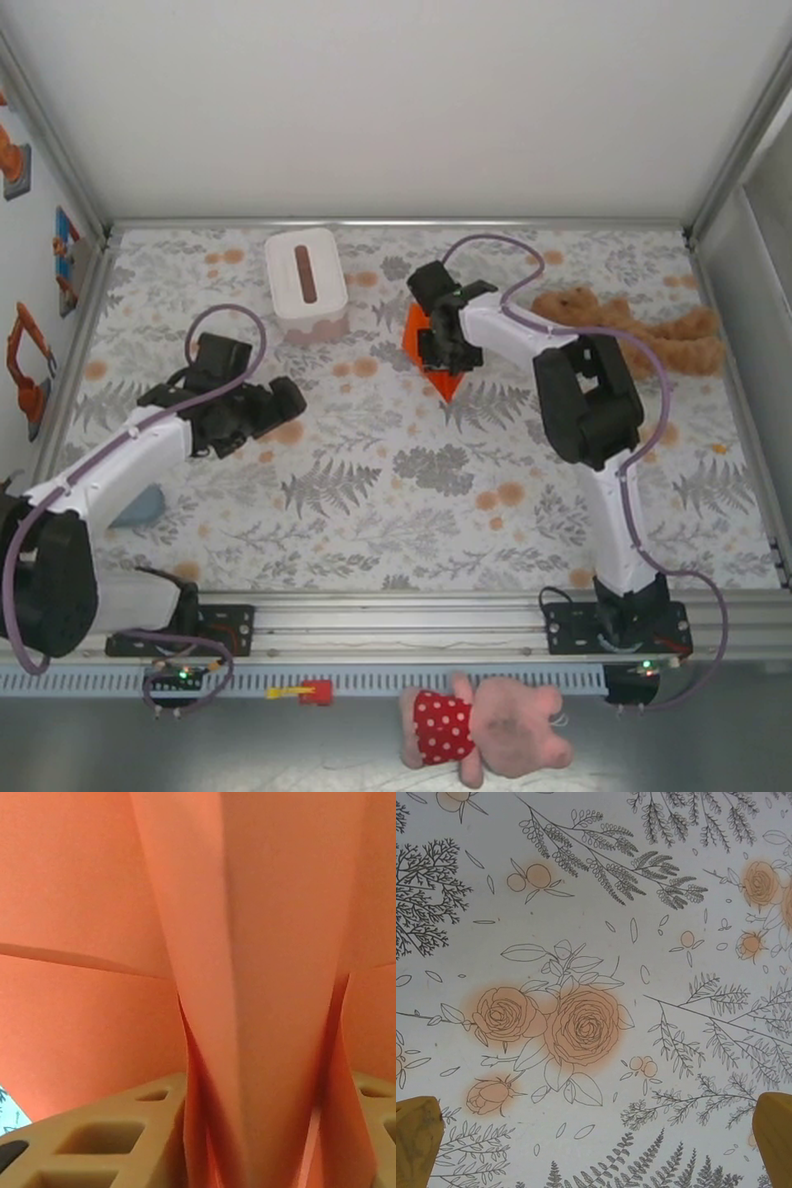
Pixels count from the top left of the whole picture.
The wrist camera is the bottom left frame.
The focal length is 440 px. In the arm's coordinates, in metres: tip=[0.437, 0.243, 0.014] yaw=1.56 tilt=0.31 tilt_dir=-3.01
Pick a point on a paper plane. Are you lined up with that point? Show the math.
Paper plane: pixel (271, 891)
Spot straight below the gripper: (263, 1094)
Gap right in the picture: about 0.003 m
Gap up in the picture: about 0.044 m
Picture right, in the arm's axes = (cos(yaw), sin(yaw)) = (cos(1.56), sin(1.56)) = (0.011, 1.000)
Picture up, in the arm's axes = (-sin(yaw), cos(yaw)) = (-1.000, 0.011)
Move = gap right * picture right + gap up * picture up = 0.003 * (0.011, 1.000) + 0.044 * (-1.000, 0.011) = (-0.044, 0.003) m
Goal = tip + move = (0.437, 0.243) + (-0.044, 0.003) = (0.393, 0.246) m
Length of the move = sqrt((-0.044)^2 + 0.003^2) = 0.044 m
Lined up (within 0.02 m)? 0.044 >= 0.02, so no
